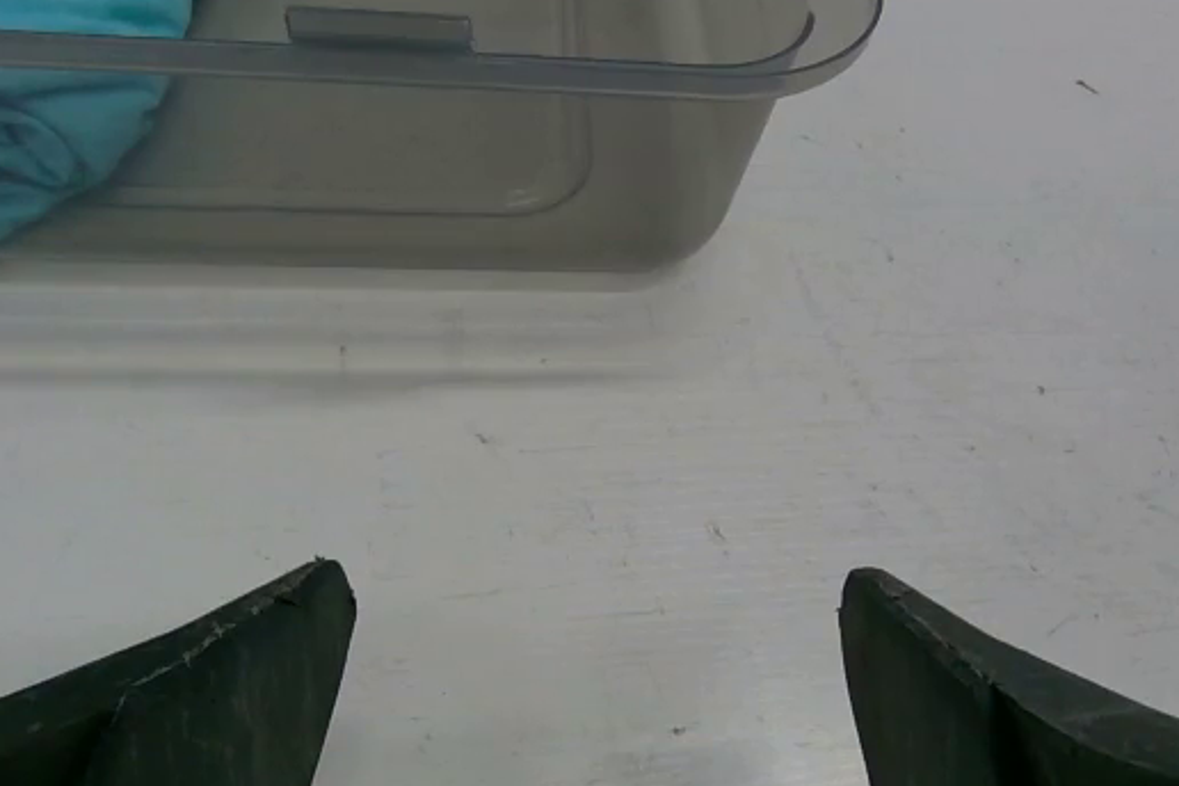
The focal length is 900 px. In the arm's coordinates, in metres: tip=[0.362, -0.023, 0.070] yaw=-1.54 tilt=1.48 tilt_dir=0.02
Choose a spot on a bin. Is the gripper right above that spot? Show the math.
Bin: pixel (663, 147)
Where the gripper would land: (570, 714)
Error right in the picture: about 0.021 m
Error up in the picture: about 0.164 m
Picture right, in the arm's axes = (cos(yaw), sin(yaw)) = (cos(-1.54), sin(-1.54)) = (0.031, -1.000)
Picture up, in the arm's axes = (-sin(yaw), cos(yaw)) = (1.000, 0.031)
Move = error right * picture right + error up * picture up = 0.021 * (0.031, -1.000) + 0.164 * (1.000, 0.031) = (0.165, -0.016) m
Goal = tip + move = (0.362, -0.023) + (0.165, -0.016) = (0.527, -0.039) m
Length of the move = sqrt(0.165^2 + (-0.016)^2) = 0.166 m
Lined up (within 0.02 m)? 0.166 >= 0.02, so no
